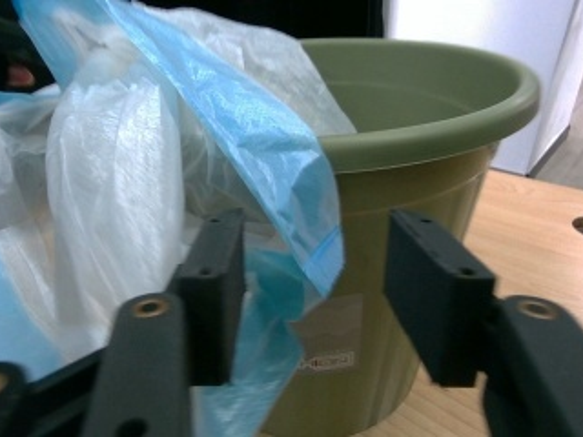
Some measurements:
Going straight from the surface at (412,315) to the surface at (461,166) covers 8.0 cm.
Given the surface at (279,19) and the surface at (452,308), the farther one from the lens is the surface at (279,19).
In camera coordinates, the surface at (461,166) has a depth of 14.7 cm.
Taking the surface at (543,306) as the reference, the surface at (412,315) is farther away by 2.0 cm.
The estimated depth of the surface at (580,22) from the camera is 154.6 cm.
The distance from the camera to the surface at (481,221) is 43.3 cm.
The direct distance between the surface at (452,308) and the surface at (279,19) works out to 167.5 cm.
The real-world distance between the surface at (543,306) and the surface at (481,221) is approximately 39.9 cm.
